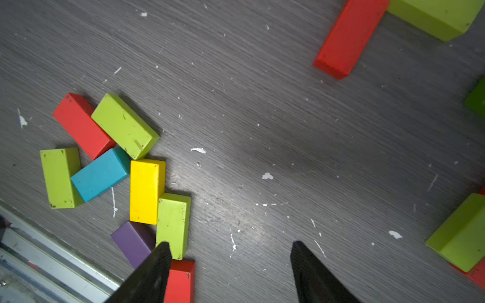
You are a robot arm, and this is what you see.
Which way, and how far, should the hand shift sideways to be centered on the lime green rectangular block at 61,162? Left by 18.1 centimetres
In the wrist-mounted camera's picture, how far above or below the tool's aim does the red block at 359,18 appear? Up by 11.7 centimetres
The gripper must shift which way to line up with the red block at 359,18, left or right? Right
